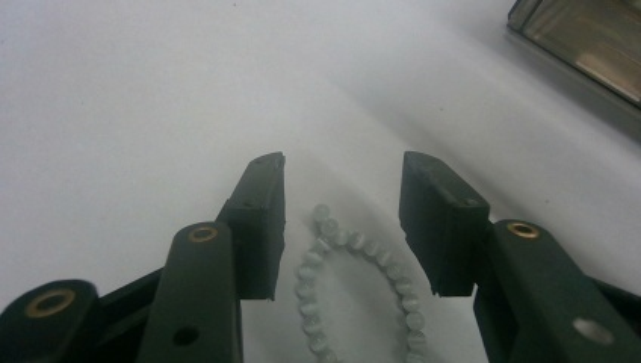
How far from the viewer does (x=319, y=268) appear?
11.4 cm

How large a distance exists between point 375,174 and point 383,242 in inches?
1.07

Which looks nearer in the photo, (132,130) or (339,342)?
(339,342)

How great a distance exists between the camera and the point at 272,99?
144mm

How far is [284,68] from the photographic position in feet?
0.49

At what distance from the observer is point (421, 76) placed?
0.15 meters

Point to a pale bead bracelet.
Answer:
[356,288]

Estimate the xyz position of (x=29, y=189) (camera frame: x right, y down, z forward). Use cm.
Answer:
(-11.1, 0.3, 12.5)

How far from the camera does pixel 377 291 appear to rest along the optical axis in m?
0.11

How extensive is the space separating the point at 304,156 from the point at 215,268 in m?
0.08

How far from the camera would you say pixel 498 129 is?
140 millimetres

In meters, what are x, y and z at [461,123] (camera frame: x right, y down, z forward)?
(0.061, -0.025, 0.141)

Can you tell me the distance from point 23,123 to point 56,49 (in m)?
0.04

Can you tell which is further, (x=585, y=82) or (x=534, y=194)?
(x=585, y=82)

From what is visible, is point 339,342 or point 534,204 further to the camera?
point 534,204

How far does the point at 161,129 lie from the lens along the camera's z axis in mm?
137

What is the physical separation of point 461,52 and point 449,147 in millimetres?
54

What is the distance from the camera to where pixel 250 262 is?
0.249ft
